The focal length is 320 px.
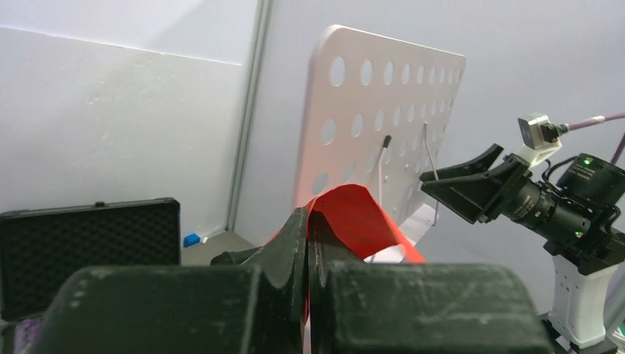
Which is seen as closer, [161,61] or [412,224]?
[412,224]

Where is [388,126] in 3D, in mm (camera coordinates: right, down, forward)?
(77, -53, 326)

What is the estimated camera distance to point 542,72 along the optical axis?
2.166ft

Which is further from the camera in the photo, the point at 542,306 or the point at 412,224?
the point at 542,306

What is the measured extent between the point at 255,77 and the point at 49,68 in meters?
0.536

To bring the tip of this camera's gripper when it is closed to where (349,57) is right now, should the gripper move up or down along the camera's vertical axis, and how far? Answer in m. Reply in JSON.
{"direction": "up", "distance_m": 0.103}

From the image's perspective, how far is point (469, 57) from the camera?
0.722m

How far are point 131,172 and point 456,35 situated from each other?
0.854 meters

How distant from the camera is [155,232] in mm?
771

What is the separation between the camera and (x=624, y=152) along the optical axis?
0.620m

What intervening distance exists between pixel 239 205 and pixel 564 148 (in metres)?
0.949

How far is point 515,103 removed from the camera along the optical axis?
2.272 feet

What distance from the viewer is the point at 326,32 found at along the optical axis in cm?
19.7

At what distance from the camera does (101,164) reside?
73.1 centimetres

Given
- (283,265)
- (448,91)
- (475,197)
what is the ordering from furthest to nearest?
(448,91), (475,197), (283,265)

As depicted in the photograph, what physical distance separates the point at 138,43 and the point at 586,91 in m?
0.945

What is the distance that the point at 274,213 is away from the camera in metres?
1.073

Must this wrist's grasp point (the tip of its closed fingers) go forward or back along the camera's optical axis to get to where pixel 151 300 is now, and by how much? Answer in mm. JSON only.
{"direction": "back", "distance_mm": 118}

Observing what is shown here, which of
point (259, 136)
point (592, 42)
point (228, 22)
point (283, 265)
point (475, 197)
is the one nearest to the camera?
point (283, 265)

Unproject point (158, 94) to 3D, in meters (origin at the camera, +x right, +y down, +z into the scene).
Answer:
(-0.380, -0.207, 0.783)

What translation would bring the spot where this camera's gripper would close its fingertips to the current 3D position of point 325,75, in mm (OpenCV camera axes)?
(12, -85, 57)

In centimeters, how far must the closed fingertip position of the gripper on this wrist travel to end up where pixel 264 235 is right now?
99.3

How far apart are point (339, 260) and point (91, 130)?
2.582 ft

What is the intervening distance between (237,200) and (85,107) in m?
0.577

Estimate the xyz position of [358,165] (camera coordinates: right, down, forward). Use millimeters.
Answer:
(43, -11, 295)

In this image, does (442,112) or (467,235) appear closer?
(442,112)

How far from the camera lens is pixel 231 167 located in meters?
1.094
